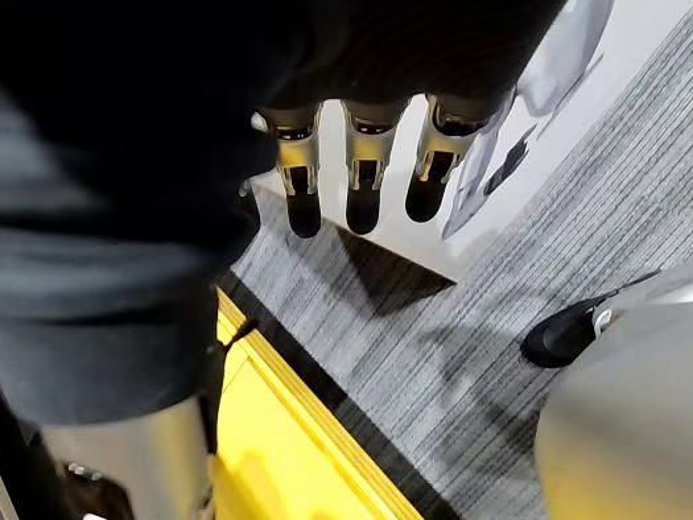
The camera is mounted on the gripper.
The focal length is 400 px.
**Please report the distance between the lens and point column 615, row 391. Measure in mm.**
153 millimeters

**Please report the distance between the lens and point column 313, row 254. Measure in mm.**
699 millimeters

**Please report the distance between the lens and point column 407, row 436. Measure in mm.**
591 millimeters

**Please report the distance between the lens and point column 308, row 137. Measure in mm.**
132 millimeters

**Please report the distance between the lens and point column 430, row 469. Measure in mm.**
572 millimeters

**Please report the distance between the lens and point column 248, row 437. Measure in mm.**
465 millimeters

